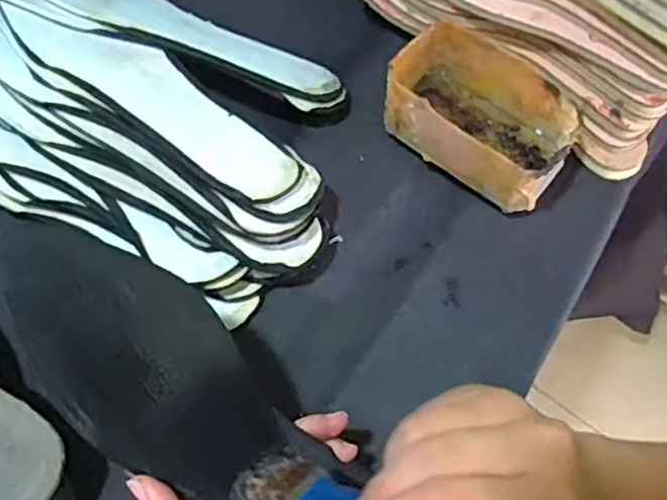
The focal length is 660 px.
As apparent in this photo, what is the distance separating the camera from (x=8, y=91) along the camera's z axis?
1.399ft

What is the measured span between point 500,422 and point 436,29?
0.300 meters

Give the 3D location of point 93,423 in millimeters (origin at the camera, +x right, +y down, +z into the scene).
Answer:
(-102, 75, 298)

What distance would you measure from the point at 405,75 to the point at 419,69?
19 mm

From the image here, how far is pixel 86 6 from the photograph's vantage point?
0.482m

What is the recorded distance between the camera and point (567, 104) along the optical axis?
417mm

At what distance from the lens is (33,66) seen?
42.9cm

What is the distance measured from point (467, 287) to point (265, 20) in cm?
27.1

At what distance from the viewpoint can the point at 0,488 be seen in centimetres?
34.0

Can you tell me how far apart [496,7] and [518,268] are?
17.9 centimetres

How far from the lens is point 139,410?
1.010 ft

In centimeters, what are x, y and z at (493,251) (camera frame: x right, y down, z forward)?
(11.2, 0.1, 44.1)

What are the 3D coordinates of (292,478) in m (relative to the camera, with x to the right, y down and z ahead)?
(-0.016, 0.101, 0.295)

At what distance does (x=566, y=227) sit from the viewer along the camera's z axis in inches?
17.66

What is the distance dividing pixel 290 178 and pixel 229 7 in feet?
0.688

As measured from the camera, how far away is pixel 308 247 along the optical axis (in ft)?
1.363

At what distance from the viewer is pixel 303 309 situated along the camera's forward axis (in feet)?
1.402
